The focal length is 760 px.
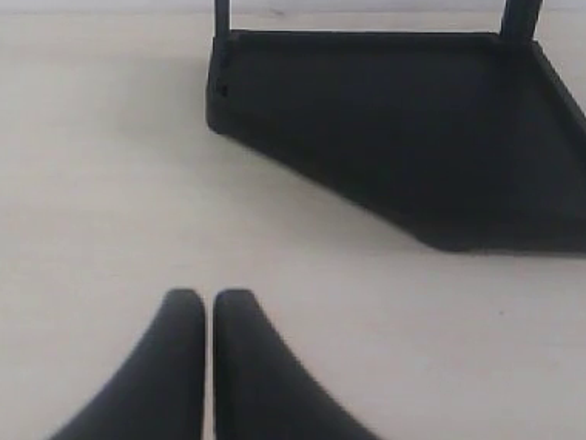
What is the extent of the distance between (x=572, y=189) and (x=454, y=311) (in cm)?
11.3

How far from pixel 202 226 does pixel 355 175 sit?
0.302 feet

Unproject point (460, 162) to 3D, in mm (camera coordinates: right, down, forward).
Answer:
(97, -34, 456)

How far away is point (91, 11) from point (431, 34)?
0.294 metres

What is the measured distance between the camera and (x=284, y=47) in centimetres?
57.6

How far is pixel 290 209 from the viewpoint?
43.9cm

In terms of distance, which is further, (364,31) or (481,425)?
(364,31)

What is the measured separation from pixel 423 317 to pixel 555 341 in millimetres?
59

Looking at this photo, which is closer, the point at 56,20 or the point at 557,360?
the point at 557,360

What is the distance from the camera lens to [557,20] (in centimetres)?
65.9

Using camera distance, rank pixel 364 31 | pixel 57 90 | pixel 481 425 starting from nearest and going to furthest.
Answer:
pixel 481 425
pixel 57 90
pixel 364 31

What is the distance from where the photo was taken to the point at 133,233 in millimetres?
418

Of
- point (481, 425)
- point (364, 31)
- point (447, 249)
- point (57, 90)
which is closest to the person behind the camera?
point (481, 425)

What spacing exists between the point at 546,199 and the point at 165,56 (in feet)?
1.026

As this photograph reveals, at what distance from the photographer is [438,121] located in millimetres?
495

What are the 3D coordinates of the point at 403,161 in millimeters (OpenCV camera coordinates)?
(64, -35, 454)

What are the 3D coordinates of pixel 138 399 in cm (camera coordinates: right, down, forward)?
(-1.8, 2.0, 8.7)

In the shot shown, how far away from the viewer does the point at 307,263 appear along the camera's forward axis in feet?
1.324

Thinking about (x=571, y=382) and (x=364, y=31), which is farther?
(x=364, y=31)

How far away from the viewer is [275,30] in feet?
2.060

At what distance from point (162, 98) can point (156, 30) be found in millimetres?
121

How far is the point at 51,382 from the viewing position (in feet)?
1.100

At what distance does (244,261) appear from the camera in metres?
0.402
